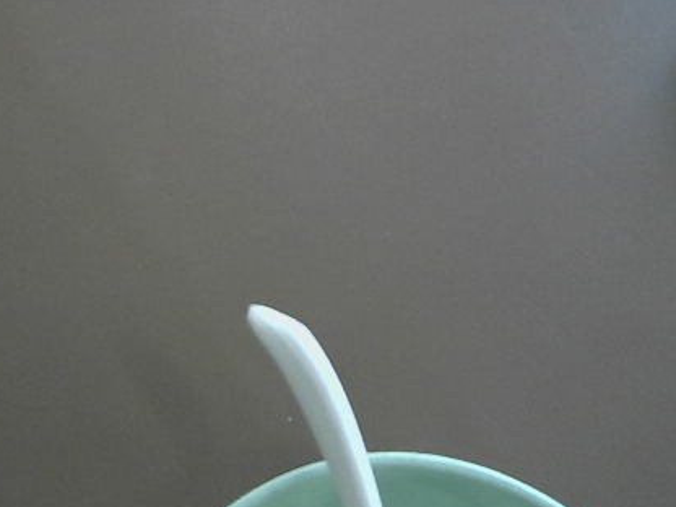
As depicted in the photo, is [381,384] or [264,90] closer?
[381,384]

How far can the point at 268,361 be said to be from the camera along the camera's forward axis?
0.247 metres

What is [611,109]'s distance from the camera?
268 mm

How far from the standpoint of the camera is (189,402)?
245 mm

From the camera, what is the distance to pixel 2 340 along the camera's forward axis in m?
0.257

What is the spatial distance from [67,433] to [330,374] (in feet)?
0.286

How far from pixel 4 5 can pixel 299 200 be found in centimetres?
15.8

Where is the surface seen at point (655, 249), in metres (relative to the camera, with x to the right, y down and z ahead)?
(0.104, -0.002, 0.250)

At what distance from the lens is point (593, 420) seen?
9.21 inches

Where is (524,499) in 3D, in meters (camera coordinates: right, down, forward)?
(0.045, 0.060, 0.188)

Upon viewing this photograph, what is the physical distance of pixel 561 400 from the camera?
23.6 centimetres

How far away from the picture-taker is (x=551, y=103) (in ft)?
0.887

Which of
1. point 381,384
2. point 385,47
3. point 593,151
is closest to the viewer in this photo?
point 381,384

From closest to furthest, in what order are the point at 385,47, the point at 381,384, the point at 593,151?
the point at 381,384
the point at 593,151
the point at 385,47

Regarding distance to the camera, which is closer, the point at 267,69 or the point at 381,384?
the point at 381,384

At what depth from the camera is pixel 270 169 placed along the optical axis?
0.270m

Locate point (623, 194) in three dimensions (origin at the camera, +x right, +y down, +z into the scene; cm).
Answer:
(9.7, -2.0, 25.7)

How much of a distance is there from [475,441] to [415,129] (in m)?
0.110

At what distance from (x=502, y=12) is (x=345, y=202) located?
9.9 cm

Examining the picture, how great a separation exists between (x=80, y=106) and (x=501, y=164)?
0.527 feet

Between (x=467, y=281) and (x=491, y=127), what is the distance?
0.193 ft

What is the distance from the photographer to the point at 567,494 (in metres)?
0.228

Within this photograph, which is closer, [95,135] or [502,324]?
[502,324]
